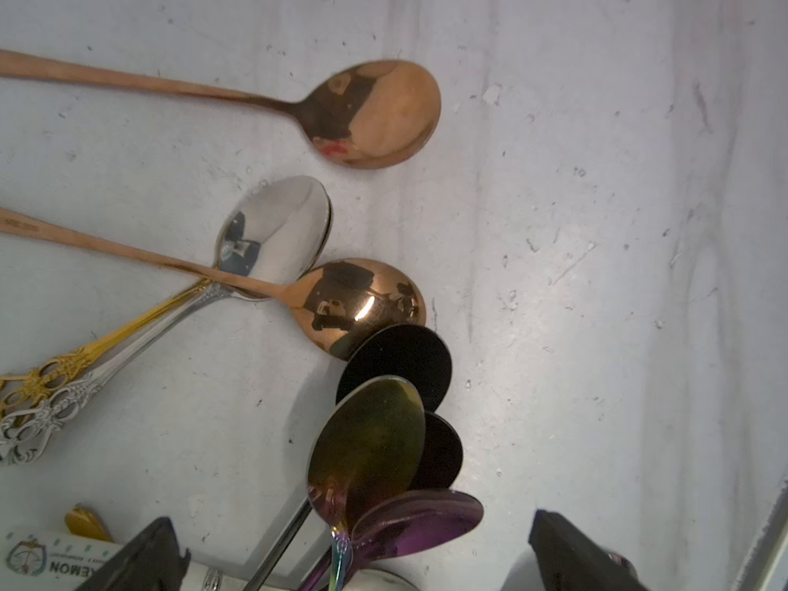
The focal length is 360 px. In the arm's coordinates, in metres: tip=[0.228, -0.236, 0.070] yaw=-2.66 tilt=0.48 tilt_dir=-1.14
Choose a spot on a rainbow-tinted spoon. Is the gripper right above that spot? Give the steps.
Rainbow-tinted spoon: pixel (367, 442)
Spot straight below the gripper: (344, 479)
Gap right in the picture ≈ 0.009 m
Gap up in the picture ≈ 0.012 m
Picture right, in the arm's axes = (cos(yaw), sin(yaw)) = (cos(-2.66), sin(-2.66)) = (-0.886, -0.463)
Picture up, in the arm's axes = (-sin(yaw), cos(yaw)) = (0.463, -0.886)
Move = gap right × picture right + gap up × picture up = 0.009 × (-0.886, -0.463) + 0.012 × (0.463, -0.886) = (-0.002, -0.015) m
Target = tip + move = (0.228, -0.236) + (-0.002, -0.015) = (0.226, -0.251) m
Length of the move = √((-0.002)² + (-0.015)²) = 0.015 m
Lined up (within 0.02 m)? 0.015 < 0.02, so yes
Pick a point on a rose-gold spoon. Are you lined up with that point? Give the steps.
Rose-gold spoon: pixel (176, 86)
Spot straight below the gripper: (344, 479)
Gap right in the picture ≈ -0.065 m
Gap up in the picture ≈ 0.139 m
Picture right, in the arm's axes = (cos(yaw), sin(yaw)) = (cos(-2.66), sin(-2.66)) = (-0.886, -0.463)
Picture up, in the arm's axes = (-sin(yaw), cos(yaw)) = (0.463, -0.886)
Move = gap right × picture right + gap up × picture up = -0.065 × (-0.886, -0.463) + 0.139 × (0.463, -0.886) = (0.122, -0.093) m
Target = tip + move = (0.228, -0.236) + (0.122, -0.093) = (0.350, -0.329) m
Length of the move = √(0.122² + (-0.093)²) = 0.153 m
Lined up (within 0.02 m)? 0.153 ≥ 0.02, so no
